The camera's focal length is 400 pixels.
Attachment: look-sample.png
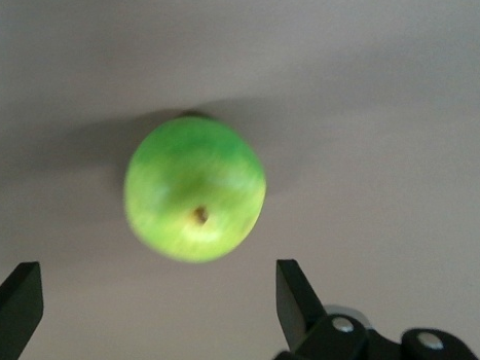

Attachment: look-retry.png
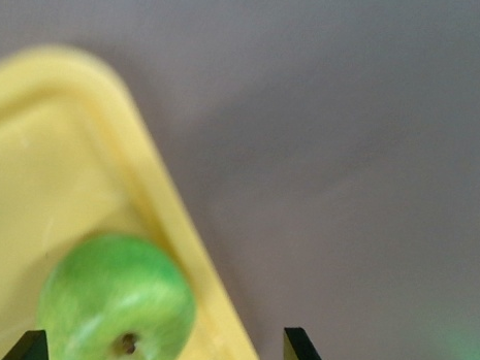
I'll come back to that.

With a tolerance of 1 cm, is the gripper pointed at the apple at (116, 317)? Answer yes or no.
No.

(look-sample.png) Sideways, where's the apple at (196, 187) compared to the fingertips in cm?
right: 1.7

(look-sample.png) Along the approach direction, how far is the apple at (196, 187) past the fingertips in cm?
4.8

